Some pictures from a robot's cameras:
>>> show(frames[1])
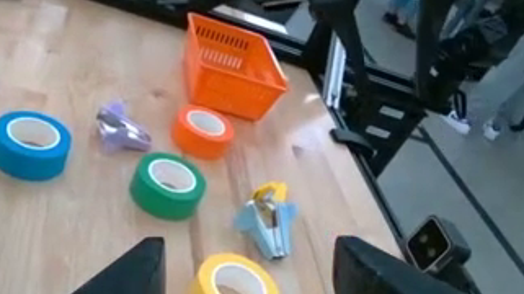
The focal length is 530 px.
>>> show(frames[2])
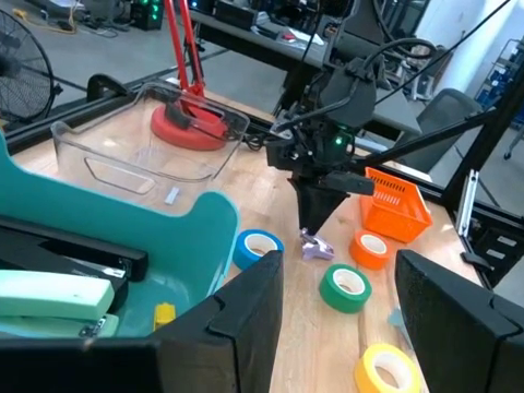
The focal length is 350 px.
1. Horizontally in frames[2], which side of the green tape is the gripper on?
left
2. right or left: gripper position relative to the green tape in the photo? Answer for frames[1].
right
